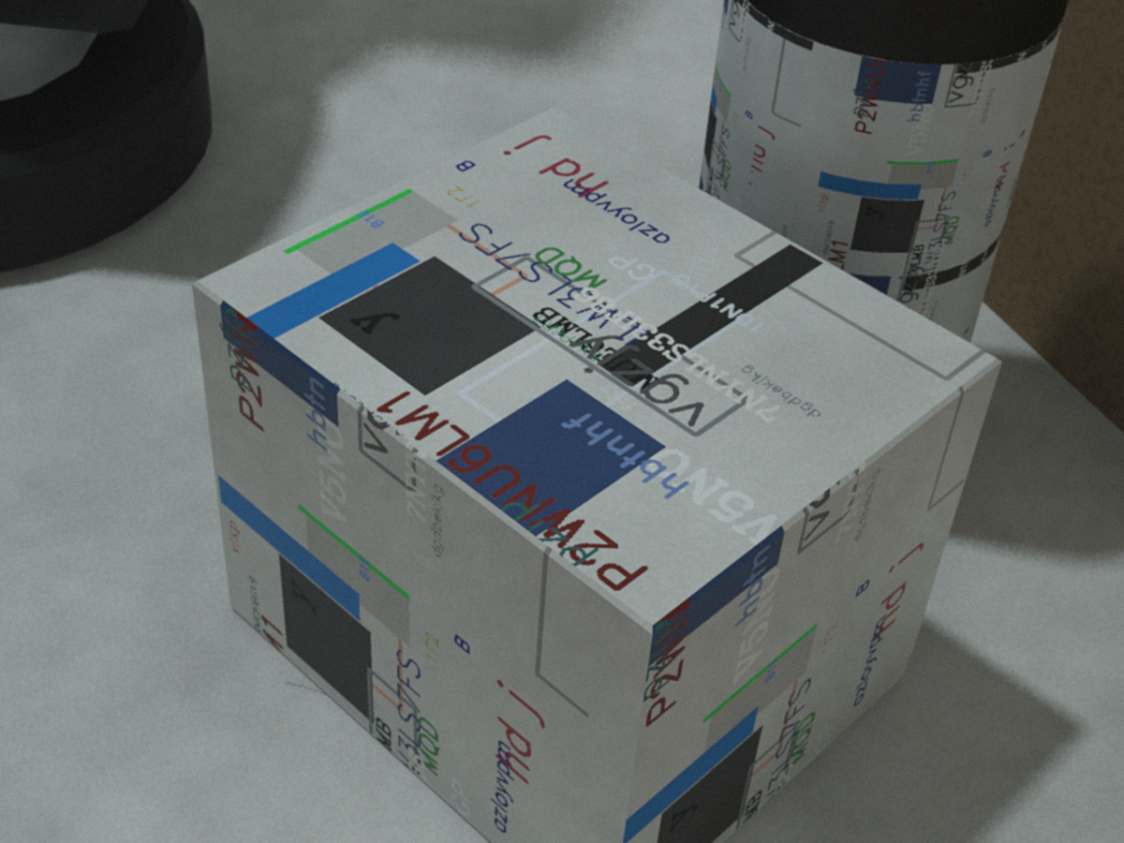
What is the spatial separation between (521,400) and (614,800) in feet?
0.222

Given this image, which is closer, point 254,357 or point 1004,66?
point 254,357

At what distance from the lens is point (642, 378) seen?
0.279m

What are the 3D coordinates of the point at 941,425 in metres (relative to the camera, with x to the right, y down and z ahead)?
(0.066, 0.001, 0.283)

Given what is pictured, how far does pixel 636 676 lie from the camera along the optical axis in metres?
0.246

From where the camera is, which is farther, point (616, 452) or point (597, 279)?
point (597, 279)

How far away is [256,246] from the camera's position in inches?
17.63

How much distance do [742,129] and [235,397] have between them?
0.116 m

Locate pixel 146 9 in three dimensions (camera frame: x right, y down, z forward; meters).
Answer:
(-0.120, -0.119, 0.471)

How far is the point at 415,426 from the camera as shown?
0.267 meters

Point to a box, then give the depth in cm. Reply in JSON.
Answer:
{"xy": [582, 483], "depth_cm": 25.9}

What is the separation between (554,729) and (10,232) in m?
0.229

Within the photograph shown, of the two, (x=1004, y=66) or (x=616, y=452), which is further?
(x=1004, y=66)

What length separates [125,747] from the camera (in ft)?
1.060

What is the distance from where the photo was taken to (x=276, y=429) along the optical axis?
29.5cm

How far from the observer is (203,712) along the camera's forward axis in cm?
33.1

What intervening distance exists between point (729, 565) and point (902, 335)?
6.8 cm

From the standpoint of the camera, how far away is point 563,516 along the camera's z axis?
25.3 centimetres
